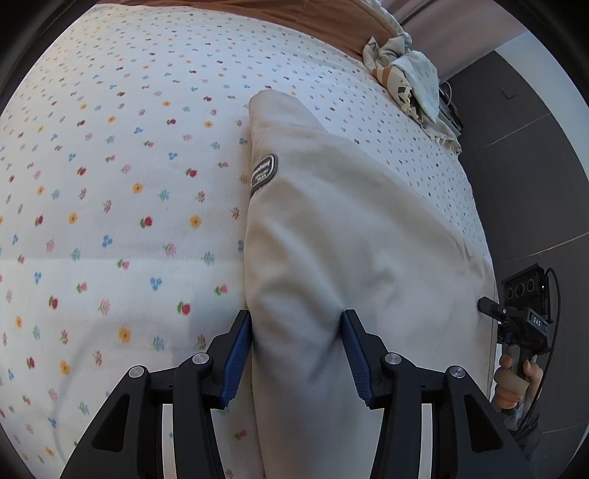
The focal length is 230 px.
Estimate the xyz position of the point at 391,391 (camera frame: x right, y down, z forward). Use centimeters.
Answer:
(3.4, 4.8, 6.5)

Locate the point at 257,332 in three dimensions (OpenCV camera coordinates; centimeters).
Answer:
(-1.9, 3.8, 10.6)

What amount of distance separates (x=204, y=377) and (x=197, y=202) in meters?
0.106

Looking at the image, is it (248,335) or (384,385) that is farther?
(248,335)

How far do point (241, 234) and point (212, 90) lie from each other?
5.97 inches

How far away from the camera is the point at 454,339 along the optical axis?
20.0cm

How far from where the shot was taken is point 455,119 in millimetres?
932

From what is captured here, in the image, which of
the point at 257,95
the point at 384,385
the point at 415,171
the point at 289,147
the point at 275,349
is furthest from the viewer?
the point at 415,171

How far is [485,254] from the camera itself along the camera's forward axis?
433 millimetres

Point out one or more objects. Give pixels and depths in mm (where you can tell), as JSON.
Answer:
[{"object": "flowered sheet", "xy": [110, 184], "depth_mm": 105}, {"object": "cream garment", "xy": [349, 235]}, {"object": "crumpled patterned cloth", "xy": [409, 80], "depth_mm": 317}]

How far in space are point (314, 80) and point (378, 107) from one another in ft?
0.439

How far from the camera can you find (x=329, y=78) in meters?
0.273

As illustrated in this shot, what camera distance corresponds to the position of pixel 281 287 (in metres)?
0.105

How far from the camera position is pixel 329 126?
226 millimetres

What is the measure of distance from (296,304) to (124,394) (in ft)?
0.278

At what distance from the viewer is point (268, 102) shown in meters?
0.146

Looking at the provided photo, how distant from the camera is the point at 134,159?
0.386ft

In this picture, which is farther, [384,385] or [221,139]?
[221,139]
